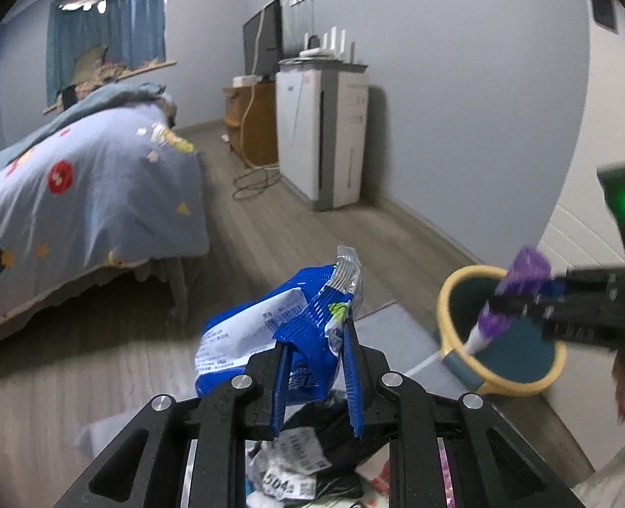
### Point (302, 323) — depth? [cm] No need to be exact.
12

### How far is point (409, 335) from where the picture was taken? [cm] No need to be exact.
36

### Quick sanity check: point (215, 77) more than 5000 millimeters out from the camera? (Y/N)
N

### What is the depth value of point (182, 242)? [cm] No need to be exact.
57

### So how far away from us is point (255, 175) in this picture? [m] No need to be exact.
1.41

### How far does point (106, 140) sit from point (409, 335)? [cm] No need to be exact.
71

